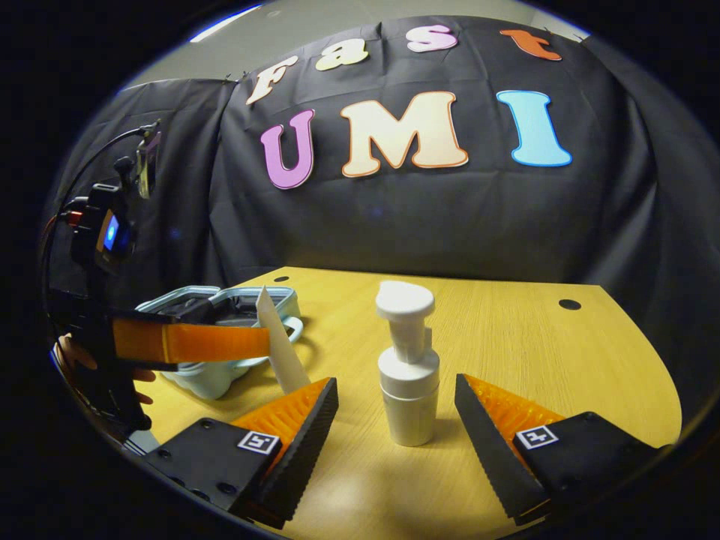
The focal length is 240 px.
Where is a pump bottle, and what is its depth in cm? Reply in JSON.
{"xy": [403, 301], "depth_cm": 14.2}
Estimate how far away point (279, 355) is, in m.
0.213
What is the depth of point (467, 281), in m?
0.666
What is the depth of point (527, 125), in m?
0.473
